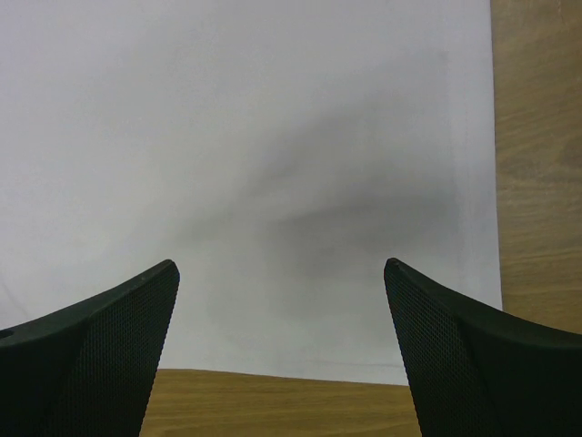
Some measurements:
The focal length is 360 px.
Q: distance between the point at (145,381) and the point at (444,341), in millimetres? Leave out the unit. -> 93
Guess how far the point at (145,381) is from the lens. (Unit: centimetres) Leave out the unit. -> 11.6
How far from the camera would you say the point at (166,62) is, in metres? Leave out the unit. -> 0.187
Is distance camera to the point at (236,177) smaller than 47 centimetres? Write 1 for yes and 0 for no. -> 1
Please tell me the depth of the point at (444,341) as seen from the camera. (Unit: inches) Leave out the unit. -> 3.5
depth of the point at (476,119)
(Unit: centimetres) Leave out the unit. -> 15.7
